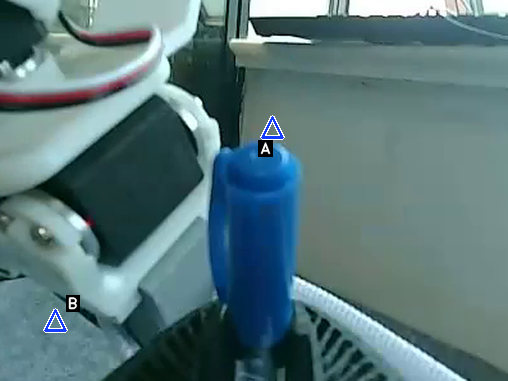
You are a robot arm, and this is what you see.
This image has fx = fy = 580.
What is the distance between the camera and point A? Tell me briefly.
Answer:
The camera is separated from point A by 27.5 in.
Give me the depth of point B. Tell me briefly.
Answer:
From where the picture was taken, point B is about 20.8 in away.
